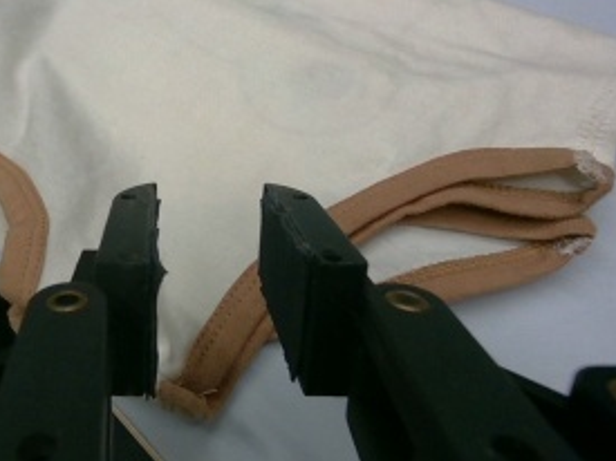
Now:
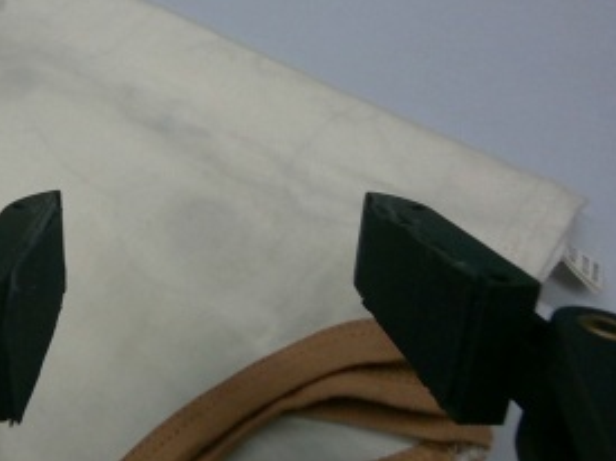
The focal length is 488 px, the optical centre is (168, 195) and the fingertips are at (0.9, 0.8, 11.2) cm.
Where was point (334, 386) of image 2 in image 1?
[452, 195]
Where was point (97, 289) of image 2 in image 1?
[229, 134]
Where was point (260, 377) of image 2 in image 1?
[383, 192]
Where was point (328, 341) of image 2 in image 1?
[443, 164]
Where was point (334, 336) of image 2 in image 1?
[449, 161]
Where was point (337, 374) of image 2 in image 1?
[454, 187]
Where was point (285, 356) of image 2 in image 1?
[405, 177]
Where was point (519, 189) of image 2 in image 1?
out of view
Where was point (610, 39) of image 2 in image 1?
out of view
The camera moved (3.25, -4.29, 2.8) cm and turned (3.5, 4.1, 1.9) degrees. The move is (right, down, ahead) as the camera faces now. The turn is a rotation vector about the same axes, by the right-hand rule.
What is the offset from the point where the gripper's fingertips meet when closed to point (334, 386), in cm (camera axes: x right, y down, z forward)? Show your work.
Same point in image 1: (452, 195)
Lens distortion: small
Without the rotation = (452, 195) rotated by (-3.5, -4.1, -1.9) degrees = (408, 216)
Parallax in y = 216 - 386 = -170 px
Pixels from centre = 216 - 195 = 21 px
Depth = (focal length × move down - pixels from centre × move ahead) / parallax = (488 × (-4.29) - 21 × 2.8) / (-170) = (-2093.52 - 58.8) / (-170) = -2152.32 / (-170) = 12.7 cm
Right of the camera = (x - centre x) × depth / focal length = (334 - 168) × 12.7 / 488 = 4.3 cm
Down from the camera = (y - centre y) × depth / focal length = (386 - 195) × 12.7 / 488 = 5.0 cm
From the fingertips = (right, down, depth) - fingertips = (4.3, 5.0, 12.7) - (0.9, 0.8, 11.2) = (3.4, 4.2, 1.5) cm
Would the fingertips close on that exact spot? no
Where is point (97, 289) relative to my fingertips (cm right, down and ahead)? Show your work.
Same point in image 1: (229, 134)
Lens distortion: small
Without the rotation = (229, 134) rotated by (-3.5, -4.1, -1.9) degrees = (192, 163)
Parallax in y = 163 - 289 = -126 px
Pixels from centre = 163 - 195 = -32 px
Depth = (focal length × move down - pixels from centre × move ahead) / parallax = (488 × (-4.29) - (-32) × 2.8) / (-126) = (-2093.52 - (-89.6)) / (-126) = -2003.92 / (-126) = 15.9 cm
Right of the camera = (x - centre x) × depth / focal length = (97 - 168) × 15.9 / 488 = -2.3 cm
Down from the camera = (y - centre y) × depth / focal length = (289 - 195) × 15.9 / 488 = 3.1 cm
From the fingertips = (right, down, depth) - fingertips = (-2.3, 3.1, 15.9) - (0.9, 0.8, 11.2) = (-3.2, 2.3, 4.7) cm
Would the fingertips close on that exact spot? no
